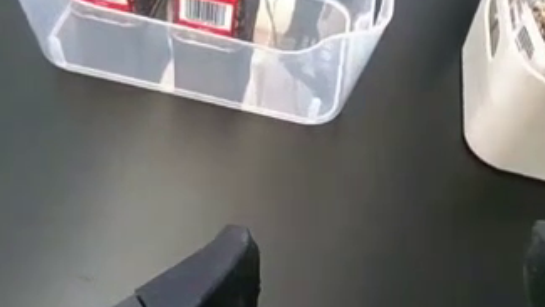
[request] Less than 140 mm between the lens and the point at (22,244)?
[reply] no
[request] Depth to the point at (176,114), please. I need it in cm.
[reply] 31.8 cm
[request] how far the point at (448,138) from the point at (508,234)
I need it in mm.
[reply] 72 mm
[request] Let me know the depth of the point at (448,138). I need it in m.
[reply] 0.338 m
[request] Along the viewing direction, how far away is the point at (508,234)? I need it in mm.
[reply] 300 mm
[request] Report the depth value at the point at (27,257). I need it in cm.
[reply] 25.9 cm
